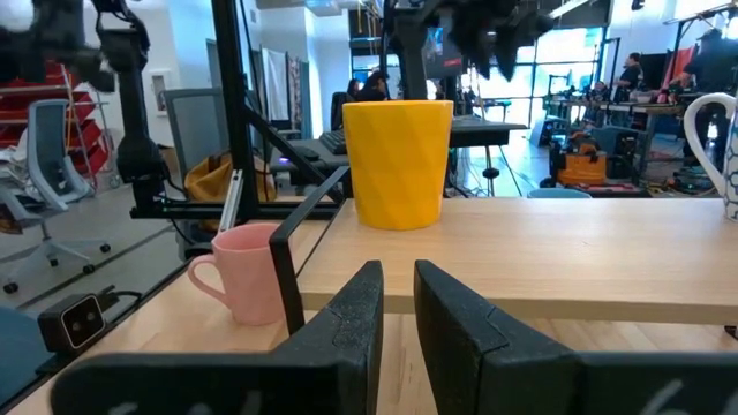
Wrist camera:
From the camera's perspective, is 'to the left of the blue-patterned mug at (x=721, y=182)' a wrong description of where the pink mug at (x=239, y=258) is?
no

To swap the blue-patterned mug at (x=721, y=182) and the pink mug at (x=239, y=258), which way should someone at the camera slide the blue-patterned mug at (x=721, y=182), left or right?
left

